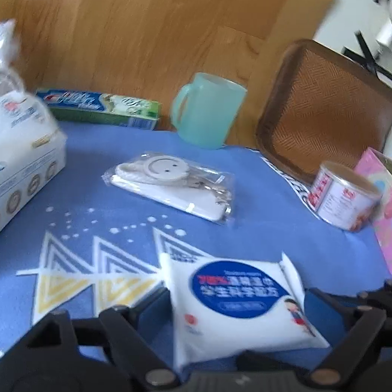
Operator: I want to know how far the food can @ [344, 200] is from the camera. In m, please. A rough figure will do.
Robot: About 0.27m from the camera.
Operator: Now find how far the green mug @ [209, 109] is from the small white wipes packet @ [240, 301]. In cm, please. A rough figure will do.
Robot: That's roughly 28cm.
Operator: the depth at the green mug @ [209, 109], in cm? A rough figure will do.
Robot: Close to 37cm.
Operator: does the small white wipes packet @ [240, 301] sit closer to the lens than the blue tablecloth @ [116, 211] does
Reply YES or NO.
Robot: YES
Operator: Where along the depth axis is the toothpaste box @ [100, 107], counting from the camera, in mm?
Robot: I'd estimate 365mm.
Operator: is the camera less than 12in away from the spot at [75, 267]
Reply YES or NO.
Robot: YES
